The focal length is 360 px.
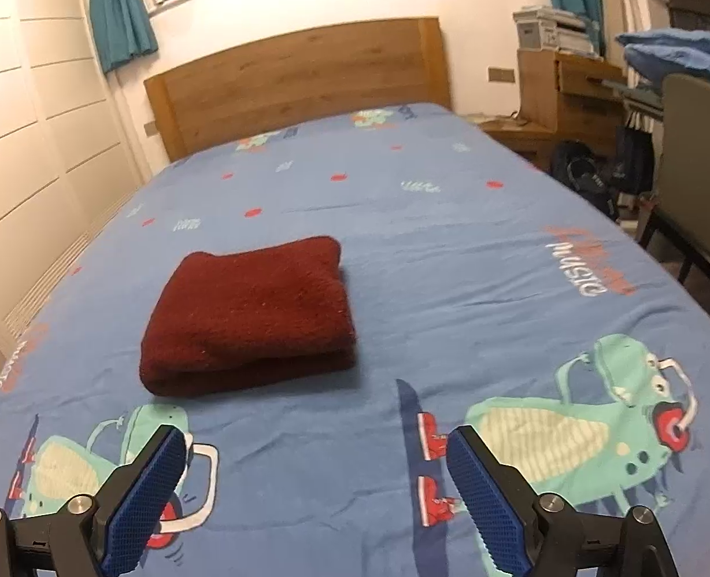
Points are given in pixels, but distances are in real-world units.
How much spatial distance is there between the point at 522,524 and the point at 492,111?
6.999 feet

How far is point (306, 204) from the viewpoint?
0.760 metres

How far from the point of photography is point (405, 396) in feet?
1.104

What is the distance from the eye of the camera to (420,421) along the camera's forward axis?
1.022 ft

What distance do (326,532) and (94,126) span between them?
203.3 cm

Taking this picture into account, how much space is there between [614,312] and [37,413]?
2.736 ft

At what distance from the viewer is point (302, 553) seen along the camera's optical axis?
0.733 feet

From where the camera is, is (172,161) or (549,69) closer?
(549,69)

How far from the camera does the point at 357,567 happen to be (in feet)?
0.698

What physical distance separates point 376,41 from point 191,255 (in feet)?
5.116

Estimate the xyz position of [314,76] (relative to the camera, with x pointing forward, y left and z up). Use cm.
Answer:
(155.0, 17.1, 106.9)

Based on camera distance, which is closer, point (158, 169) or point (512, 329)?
point (512, 329)

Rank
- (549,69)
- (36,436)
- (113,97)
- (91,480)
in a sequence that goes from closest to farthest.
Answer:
(91,480) → (36,436) → (549,69) → (113,97)

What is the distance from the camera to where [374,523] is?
0.240m

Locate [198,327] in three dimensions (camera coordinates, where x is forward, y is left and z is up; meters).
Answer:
(0.356, 0.167, -0.040)

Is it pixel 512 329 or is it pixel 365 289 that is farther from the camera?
pixel 365 289

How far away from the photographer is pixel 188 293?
1.365ft

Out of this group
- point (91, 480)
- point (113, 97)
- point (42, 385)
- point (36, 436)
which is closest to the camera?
point (91, 480)

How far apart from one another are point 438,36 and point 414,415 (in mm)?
1831

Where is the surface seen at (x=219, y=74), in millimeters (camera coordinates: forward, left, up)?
(1501, 650, 1125)

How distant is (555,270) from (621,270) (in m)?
0.130

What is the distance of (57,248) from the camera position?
42.39 inches

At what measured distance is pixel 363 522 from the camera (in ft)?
0.791
